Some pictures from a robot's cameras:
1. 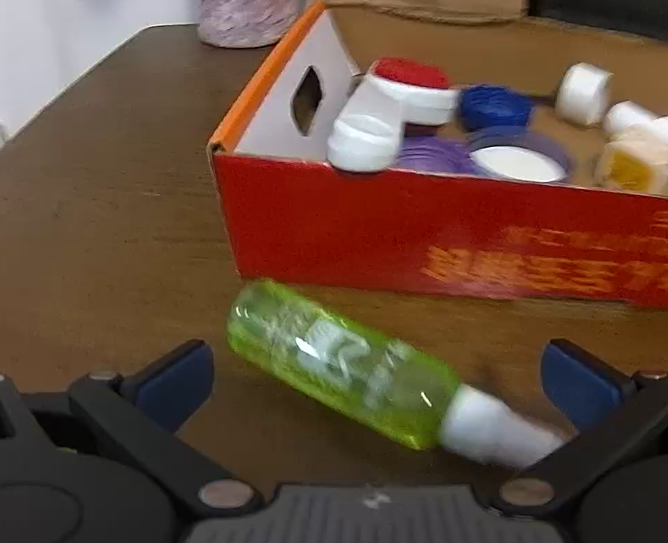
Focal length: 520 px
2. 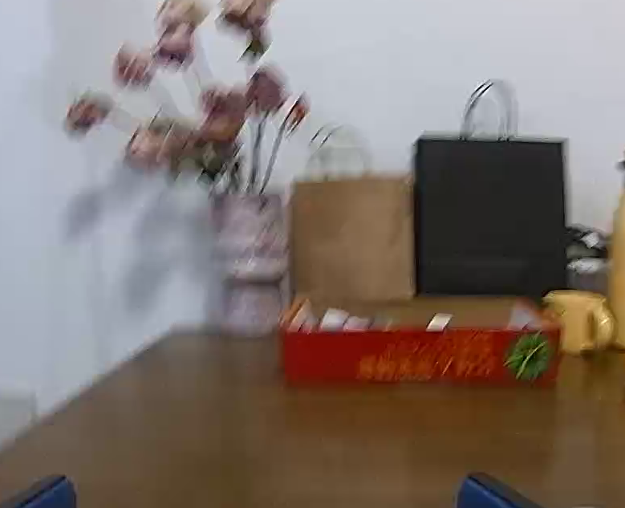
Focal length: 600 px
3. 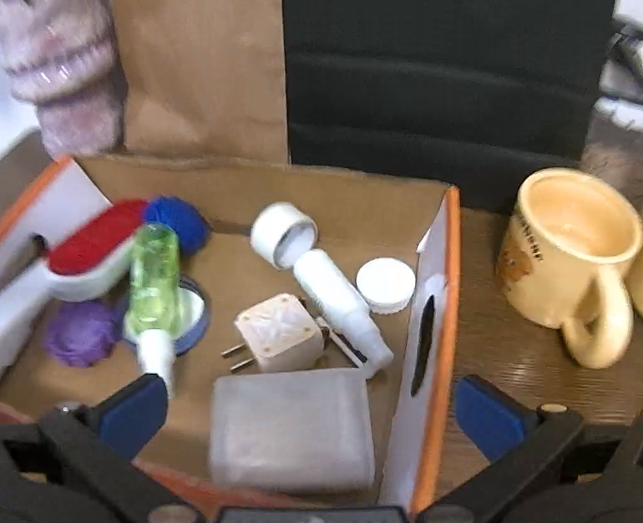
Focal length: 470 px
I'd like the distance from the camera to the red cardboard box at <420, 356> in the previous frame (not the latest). 67 cm
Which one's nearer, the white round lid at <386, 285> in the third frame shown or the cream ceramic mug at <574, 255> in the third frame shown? The cream ceramic mug
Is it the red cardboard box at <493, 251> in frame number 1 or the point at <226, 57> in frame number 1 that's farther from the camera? The point at <226, 57> in frame number 1
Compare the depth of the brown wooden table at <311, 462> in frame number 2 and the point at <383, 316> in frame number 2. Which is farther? The point at <383, 316> in frame number 2
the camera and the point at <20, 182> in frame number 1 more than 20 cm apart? Yes
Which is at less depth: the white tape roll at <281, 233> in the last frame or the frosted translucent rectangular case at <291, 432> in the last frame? The frosted translucent rectangular case
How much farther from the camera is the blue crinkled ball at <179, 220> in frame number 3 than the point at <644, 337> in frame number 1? 15 cm
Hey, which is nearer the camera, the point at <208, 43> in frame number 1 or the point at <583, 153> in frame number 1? The point at <583, 153> in frame number 1
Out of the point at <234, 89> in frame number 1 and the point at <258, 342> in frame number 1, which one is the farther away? The point at <234, 89> in frame number 1
